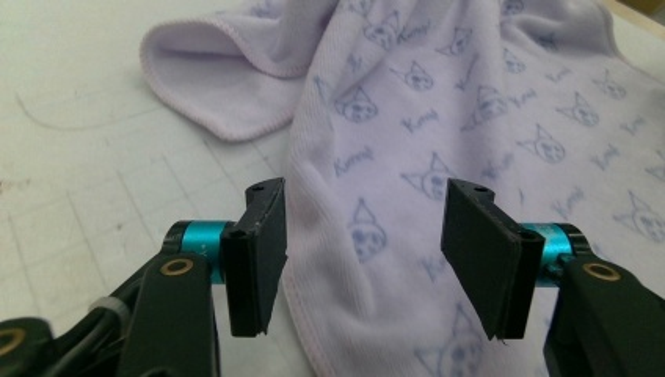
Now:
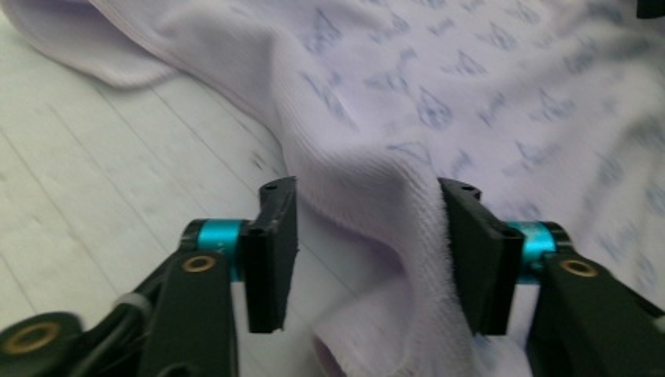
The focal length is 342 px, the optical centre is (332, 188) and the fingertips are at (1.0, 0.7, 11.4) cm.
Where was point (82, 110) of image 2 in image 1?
[190, 162]
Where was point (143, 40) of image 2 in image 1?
[259, 91]
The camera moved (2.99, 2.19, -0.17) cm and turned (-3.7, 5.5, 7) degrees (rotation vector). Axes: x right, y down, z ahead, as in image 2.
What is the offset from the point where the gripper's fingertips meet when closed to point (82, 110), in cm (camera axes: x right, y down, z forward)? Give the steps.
In image 1: (190, 162)
Lens distortion: small
With the camera's turn undone = (190, 162) rotated by (3.7, -5.5, -7) degrees = (145, 158)
Parallax in x = 145 - 82 = 63 px
Pixels from centre = 145 - 332 = -187 px
Depth = (focal length · move right - pixels from centre · move ahead) / parallax = (342 · 2.99 - (-187) · (-0.17)) / 63 = (1022.58 - 31.79) / 63 = 990.79 / 63 = 15.7 cm
Right of the camera ≈ -11.7 cm
Down from the camera ≈ -3.6 cm
Offset = (right, down, depth) - fingertips = (-11.7, -3.6, 15.7) - (1.0, 0.7, 11.4) = (-12.7, -4.3, 4.3) cm
Is that point where the fingertips would close? no
